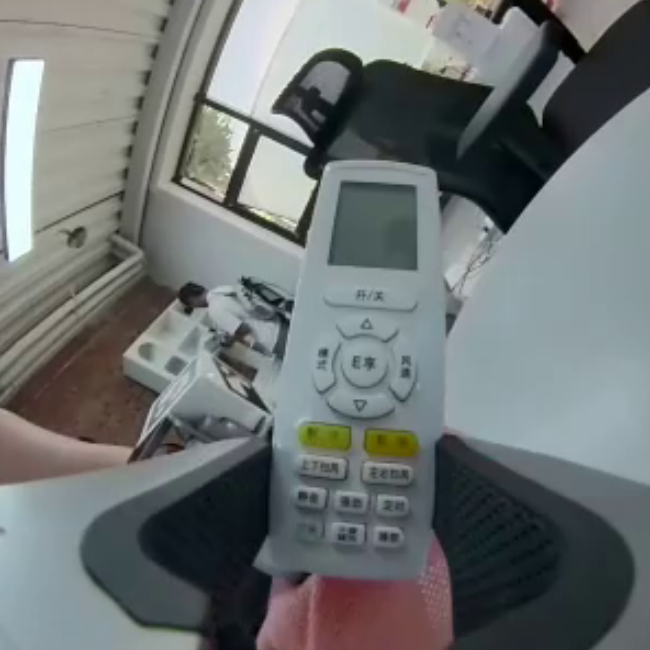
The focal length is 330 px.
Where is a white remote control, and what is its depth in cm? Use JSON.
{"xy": [356, 427], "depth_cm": 9.4}
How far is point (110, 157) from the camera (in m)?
2.598
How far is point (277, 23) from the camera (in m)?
2.619
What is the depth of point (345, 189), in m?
0.117
